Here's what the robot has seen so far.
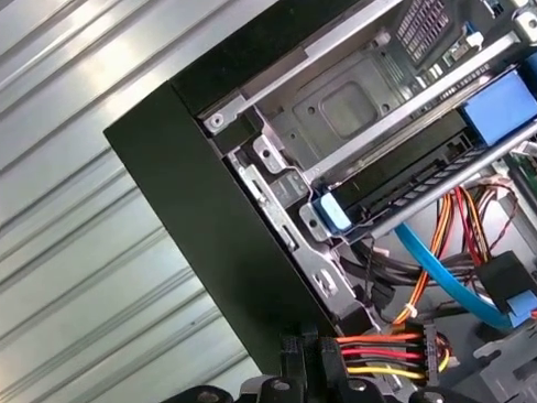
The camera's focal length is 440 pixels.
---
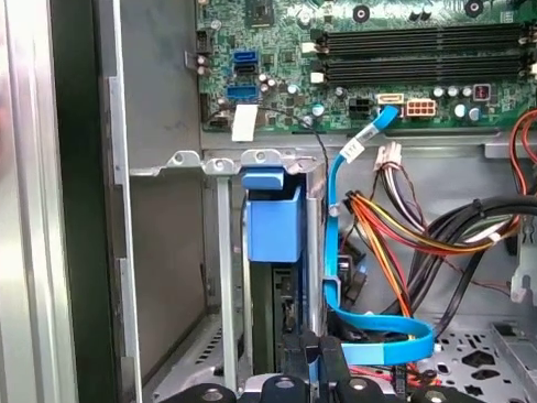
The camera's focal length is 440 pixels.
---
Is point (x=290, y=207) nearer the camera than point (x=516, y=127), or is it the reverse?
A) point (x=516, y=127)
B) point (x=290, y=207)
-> B)
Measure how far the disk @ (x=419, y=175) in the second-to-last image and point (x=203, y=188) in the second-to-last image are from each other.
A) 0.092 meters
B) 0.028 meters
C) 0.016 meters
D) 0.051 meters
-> A)
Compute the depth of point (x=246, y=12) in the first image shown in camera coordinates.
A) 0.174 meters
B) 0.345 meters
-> B)
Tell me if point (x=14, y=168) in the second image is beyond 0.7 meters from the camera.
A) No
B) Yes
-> A)
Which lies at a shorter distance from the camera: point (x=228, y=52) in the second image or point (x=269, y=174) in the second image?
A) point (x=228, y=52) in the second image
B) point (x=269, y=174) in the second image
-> B)
